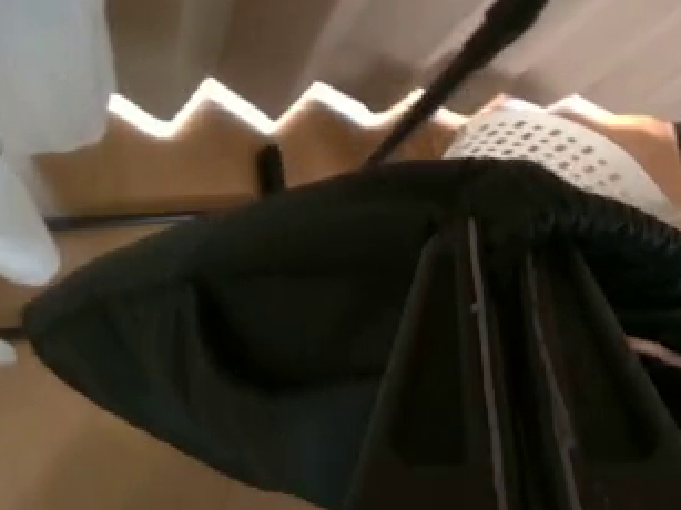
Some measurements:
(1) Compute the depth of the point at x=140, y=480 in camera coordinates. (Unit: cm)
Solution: 115.5
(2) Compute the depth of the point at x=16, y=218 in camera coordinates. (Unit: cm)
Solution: 68.3
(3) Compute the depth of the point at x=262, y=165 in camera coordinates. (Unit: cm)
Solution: 133.3
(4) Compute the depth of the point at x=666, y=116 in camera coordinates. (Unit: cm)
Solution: 164.4
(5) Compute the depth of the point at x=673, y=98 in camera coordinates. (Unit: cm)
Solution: 153.2
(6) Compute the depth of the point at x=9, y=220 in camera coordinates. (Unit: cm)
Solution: 67.8
